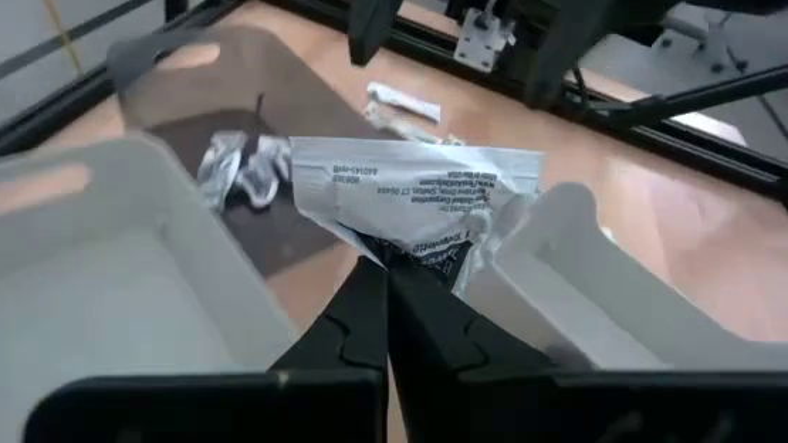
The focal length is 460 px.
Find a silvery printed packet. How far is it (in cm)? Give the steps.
Location: (405, 196)
Opposite edges: (410, 256), (419, 144)
Size in the image = sqrt((419 - 410)^2 + (256 - 144)^2) = 112 px
Real size ≈ 2.5 cm
Depth = focal length * real size / size in the image = 460 * 2.5 / 112 = 10.3 cm
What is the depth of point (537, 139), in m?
0.527
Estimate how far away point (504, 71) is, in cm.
58.8
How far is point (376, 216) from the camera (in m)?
0.099
